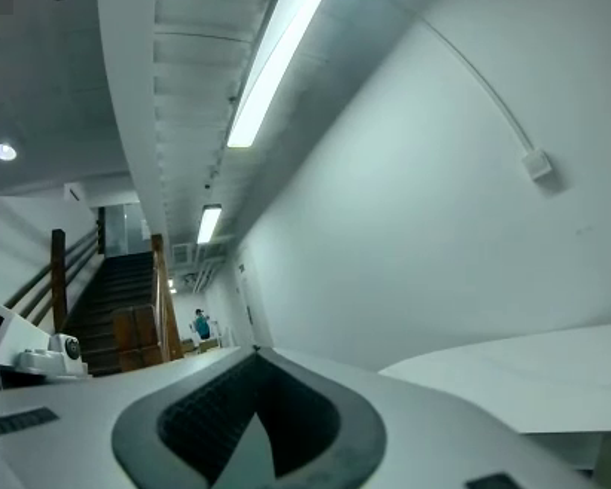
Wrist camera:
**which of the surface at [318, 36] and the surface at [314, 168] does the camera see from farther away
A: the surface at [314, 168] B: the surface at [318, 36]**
A

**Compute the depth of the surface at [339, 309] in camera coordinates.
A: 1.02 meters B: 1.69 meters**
B

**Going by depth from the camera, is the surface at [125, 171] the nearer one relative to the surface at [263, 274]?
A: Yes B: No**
B

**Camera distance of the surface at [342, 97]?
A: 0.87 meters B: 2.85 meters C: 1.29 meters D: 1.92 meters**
C

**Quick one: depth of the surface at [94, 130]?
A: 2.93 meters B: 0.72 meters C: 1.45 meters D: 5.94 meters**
A

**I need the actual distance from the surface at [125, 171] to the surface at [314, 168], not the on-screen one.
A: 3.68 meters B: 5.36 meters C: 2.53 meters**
B

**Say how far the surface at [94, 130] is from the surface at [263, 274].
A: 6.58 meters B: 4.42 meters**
B

